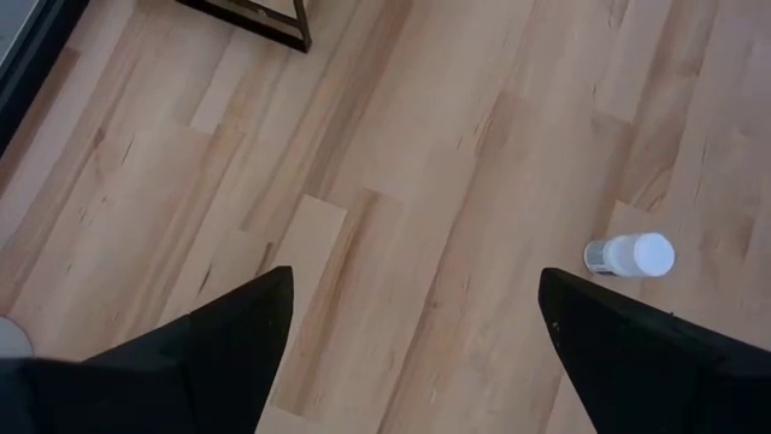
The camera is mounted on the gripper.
The overall length of the small bottle seen at [635, 254] works out to 71 millimetres.
In reality, the small bottle seen at [635, 254] is 33 millimetres wide.
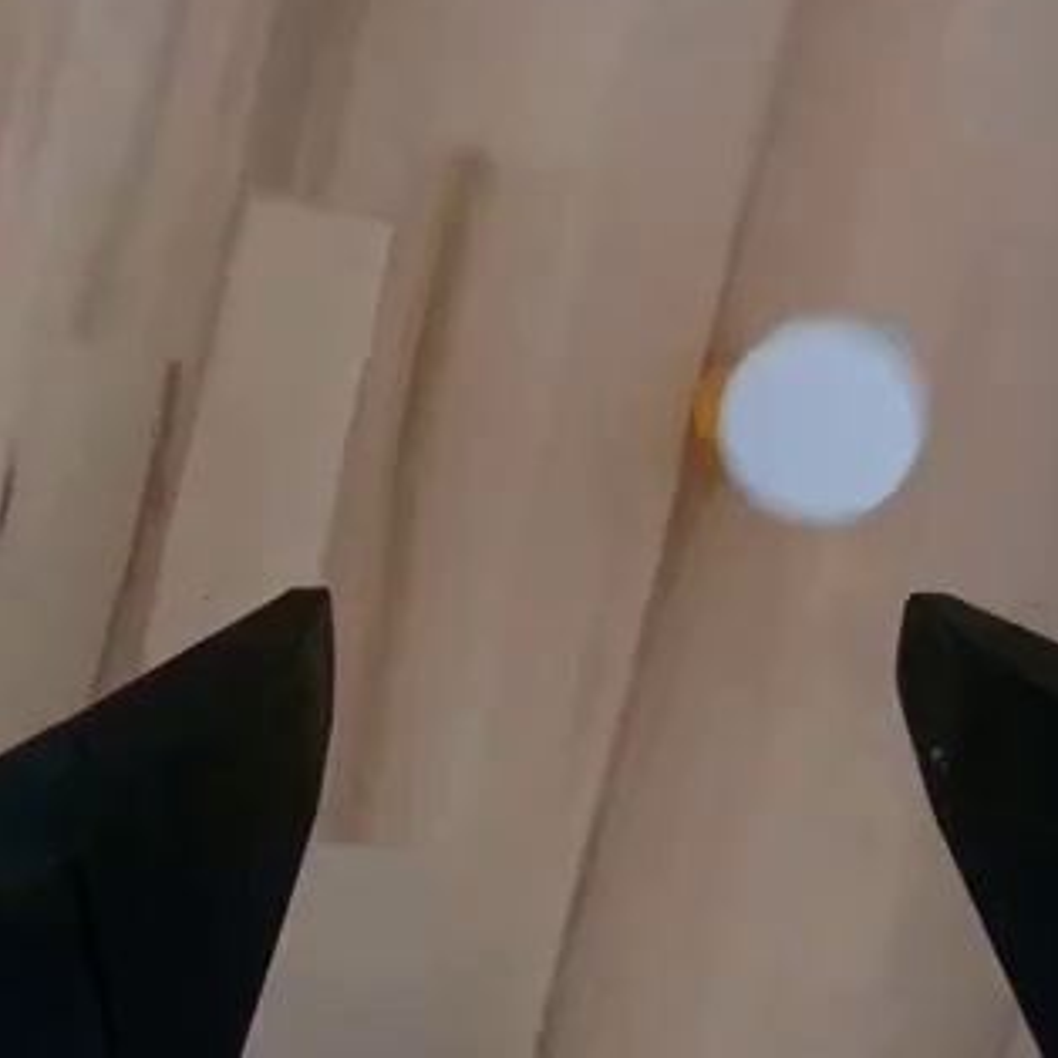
In reality, the white cap seen at [820, 402] is 46 millimetres wide.
